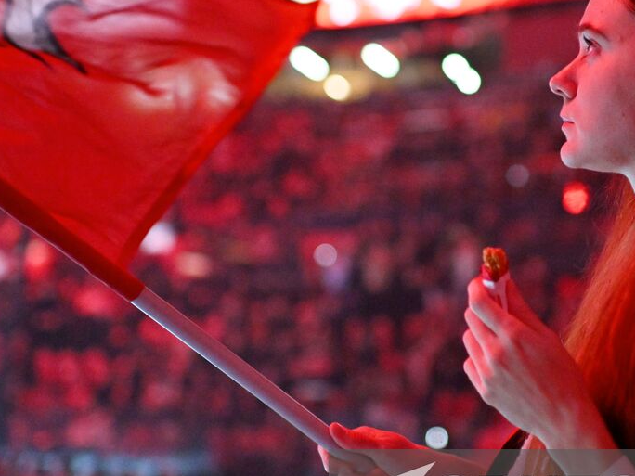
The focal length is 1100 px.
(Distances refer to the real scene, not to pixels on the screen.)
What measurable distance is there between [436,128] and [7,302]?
4019mm

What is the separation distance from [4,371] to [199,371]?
1209mm

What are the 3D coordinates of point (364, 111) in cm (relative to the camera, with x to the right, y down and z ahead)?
(38, -102, 886)

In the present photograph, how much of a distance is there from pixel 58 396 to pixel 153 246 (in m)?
1.73

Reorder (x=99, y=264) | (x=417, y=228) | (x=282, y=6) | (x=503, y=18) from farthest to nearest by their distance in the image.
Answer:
1. (x=503, y=18)
2. (x=417, y=228)
3. (x=282, y=6)
4. (x=99, y=264)

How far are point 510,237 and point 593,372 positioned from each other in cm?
671

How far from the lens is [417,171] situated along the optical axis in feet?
27.2

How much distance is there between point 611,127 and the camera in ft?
3.12

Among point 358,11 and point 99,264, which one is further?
point 358,11

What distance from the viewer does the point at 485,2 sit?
9176 millimetres

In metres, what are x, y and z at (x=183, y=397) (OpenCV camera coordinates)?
(-0.78, 0.93, 6.43)

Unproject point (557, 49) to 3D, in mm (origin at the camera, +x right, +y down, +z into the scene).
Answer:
(1970, -1550, 9027)

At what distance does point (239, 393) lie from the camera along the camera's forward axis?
6.30 metres

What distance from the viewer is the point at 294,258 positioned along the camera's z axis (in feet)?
25.6

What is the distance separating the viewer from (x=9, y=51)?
4.65 ft

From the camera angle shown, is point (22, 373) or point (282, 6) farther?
point (22, 373)

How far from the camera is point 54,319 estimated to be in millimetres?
6710

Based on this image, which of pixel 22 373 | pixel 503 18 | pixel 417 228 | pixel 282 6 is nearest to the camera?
pixel 282 6

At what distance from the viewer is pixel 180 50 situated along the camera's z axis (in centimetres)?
168

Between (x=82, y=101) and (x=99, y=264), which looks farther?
(x=82, y=101)

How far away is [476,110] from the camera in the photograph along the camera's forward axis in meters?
8.67

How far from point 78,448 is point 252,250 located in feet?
7.42

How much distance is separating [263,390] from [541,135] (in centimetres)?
731
